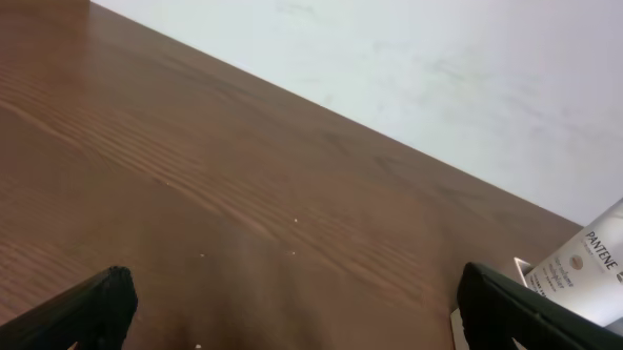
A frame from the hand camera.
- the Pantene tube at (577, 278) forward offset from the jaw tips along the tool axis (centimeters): 9.8
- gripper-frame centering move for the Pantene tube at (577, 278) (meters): right 0.193, down 0.097
